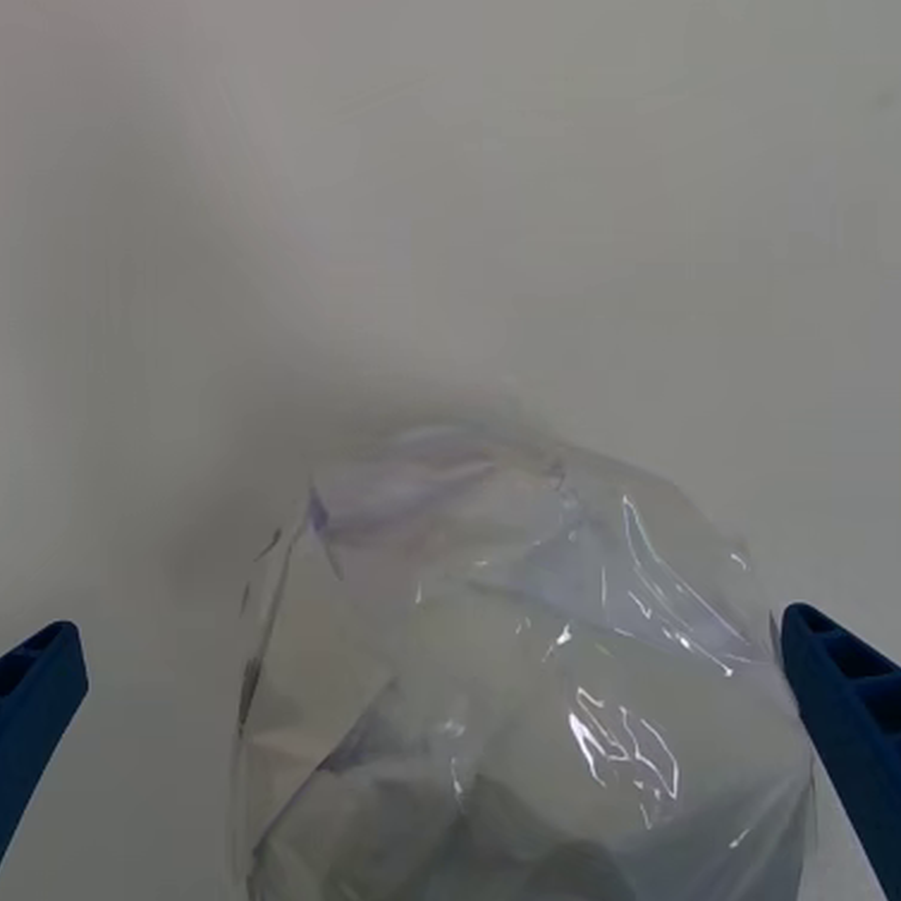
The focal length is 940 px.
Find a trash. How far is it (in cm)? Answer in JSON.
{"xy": [517, 756], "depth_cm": 8.9}
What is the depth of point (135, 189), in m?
0.17
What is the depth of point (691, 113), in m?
0.18
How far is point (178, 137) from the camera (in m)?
0.18
